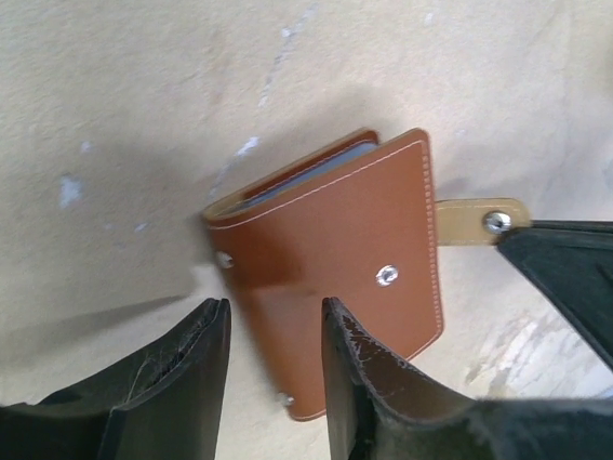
Prompt: How much further from the camera does the spot at (380, 202) appear to be than the spot at (185, 344)? In m, please. No need to be exact. Reply in plain English.
Response: Close to 0.06 m.

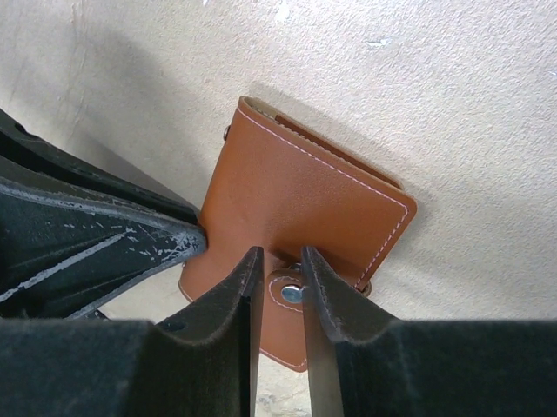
Prompt: How much further from the camera does the spot at (157, 76) appear to be than the spot at (265, 33)? In m, please. No need to be exact. Reply in plain English.
Response: Close to 0.03 m.

